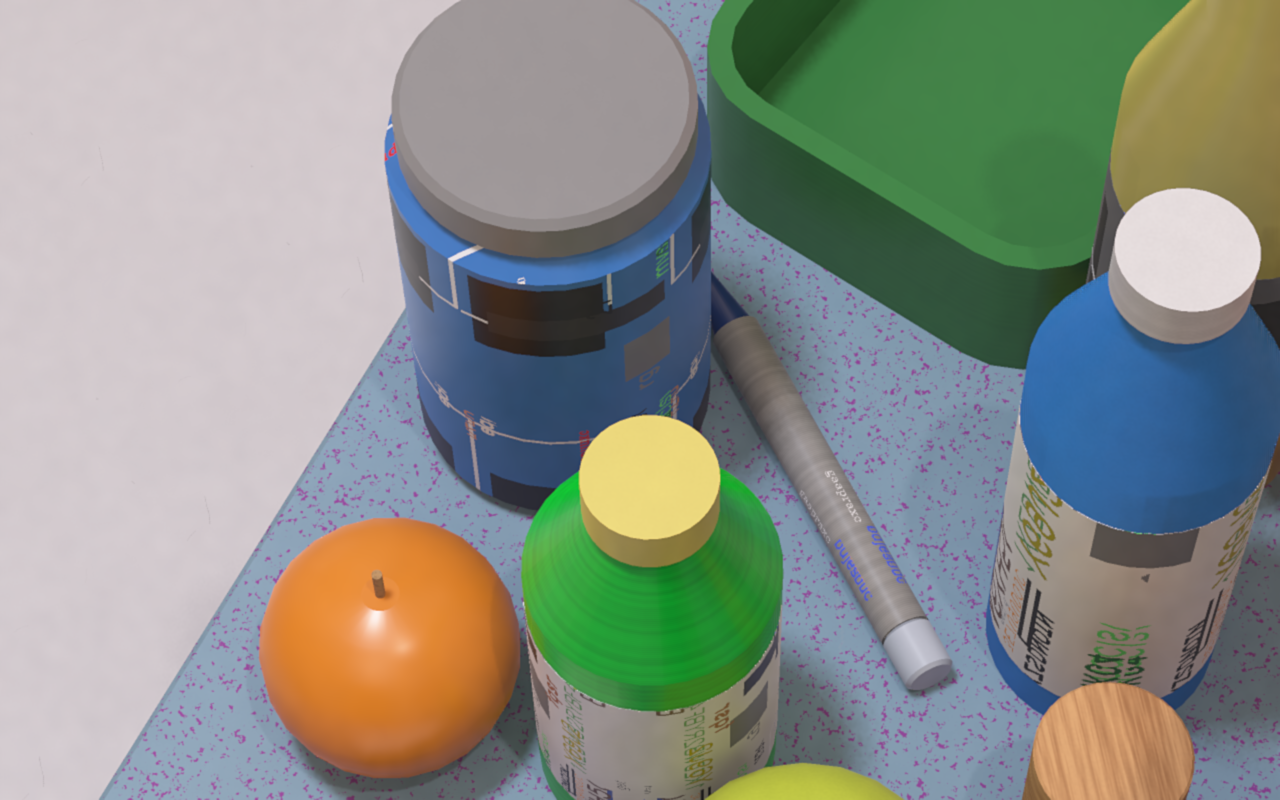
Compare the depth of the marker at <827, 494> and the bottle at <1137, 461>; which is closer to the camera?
The bottle
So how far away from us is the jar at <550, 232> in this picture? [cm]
About 75.8 cm
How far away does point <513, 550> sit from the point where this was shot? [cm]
About 86.9 cm
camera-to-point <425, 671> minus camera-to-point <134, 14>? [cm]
About -97.2 cm
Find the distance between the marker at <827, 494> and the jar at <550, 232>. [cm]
About 13.8 cm
